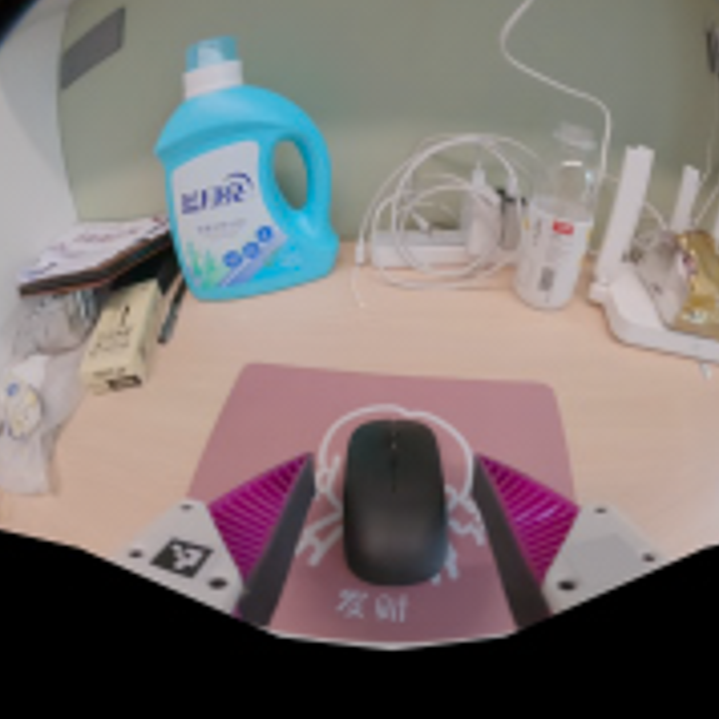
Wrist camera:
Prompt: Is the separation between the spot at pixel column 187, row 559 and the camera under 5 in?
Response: Yes.

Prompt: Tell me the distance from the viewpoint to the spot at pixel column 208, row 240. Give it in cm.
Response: 31.8 cm.

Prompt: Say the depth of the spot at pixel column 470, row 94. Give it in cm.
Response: 29.2 cm.

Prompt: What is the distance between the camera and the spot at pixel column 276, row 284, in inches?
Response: 14.6 in.

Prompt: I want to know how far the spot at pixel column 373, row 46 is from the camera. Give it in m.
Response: 0.265 m.

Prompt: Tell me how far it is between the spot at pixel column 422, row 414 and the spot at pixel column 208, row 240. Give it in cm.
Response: 26.1 cm.

